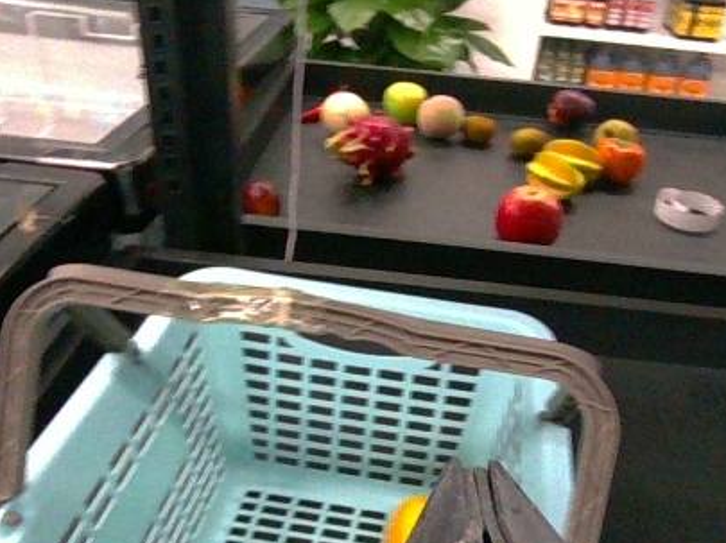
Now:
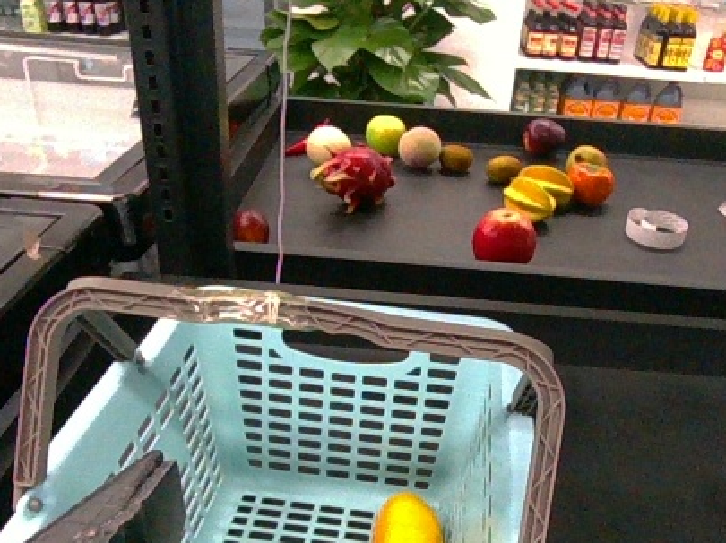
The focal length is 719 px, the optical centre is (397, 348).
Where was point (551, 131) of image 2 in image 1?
[580, 103]
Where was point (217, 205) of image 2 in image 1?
[226, 175]
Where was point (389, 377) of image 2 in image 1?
[408, 371]
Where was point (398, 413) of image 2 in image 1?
[416, 409]
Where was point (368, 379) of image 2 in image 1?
[384, 372]
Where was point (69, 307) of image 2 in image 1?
[50, 299]
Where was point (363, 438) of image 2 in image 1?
[376, 434]
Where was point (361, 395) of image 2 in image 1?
[376, 389]
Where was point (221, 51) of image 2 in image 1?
[232, 9]
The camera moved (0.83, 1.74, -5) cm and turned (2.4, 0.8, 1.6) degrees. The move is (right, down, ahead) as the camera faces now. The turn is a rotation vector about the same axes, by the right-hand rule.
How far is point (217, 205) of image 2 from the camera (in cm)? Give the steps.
In image 1: (226, 175)
Lens distortion: small
Corrected for the turn = (226, 175) rotated by (-2.4, -0.8, -1.6) degrees = (213, 211)
Shift in y = 211 - 205 = 6 px, too small to triangulate
Estimated depth ≈ 86.2 cm
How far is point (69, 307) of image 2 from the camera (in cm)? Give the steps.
In image 1: (50, 299)
Lens distortion: small
Corrected for the turn = (50, 299) rotated by (-2.4, -0.8, -1.6) degrees = (37, 339)
Shift in x = 37 - 69 = -32 px
Pixels from centre = 37 - 397 = -360 px
Depth = (focal length · move right - pixels from centre · move ahead) / shift = (719 · 0.83 - (-360) · (-5)) / (-32) = (596.77 - 1800) / (-32) = -1203.23 / (-32) = 37.6 cm
